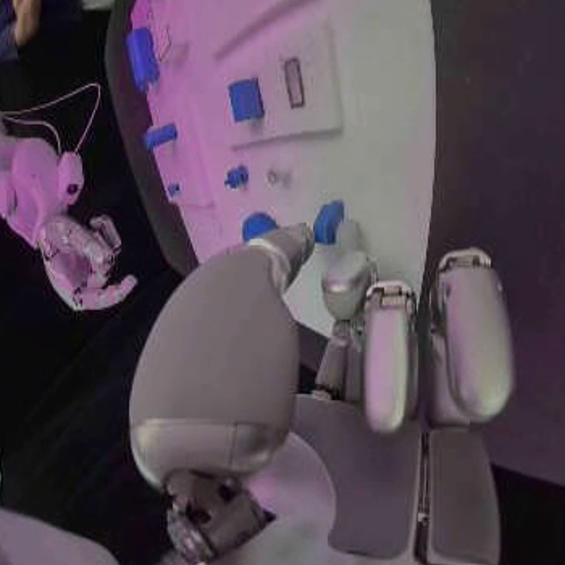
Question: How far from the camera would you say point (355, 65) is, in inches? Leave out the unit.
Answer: 3.5

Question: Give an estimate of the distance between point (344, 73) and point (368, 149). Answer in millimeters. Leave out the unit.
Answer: 37

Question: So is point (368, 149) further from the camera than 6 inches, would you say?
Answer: nope

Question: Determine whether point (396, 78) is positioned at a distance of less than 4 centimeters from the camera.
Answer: nope

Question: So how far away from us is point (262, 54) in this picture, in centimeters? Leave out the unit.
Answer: 11.6

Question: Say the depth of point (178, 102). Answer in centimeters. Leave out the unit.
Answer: 20.6

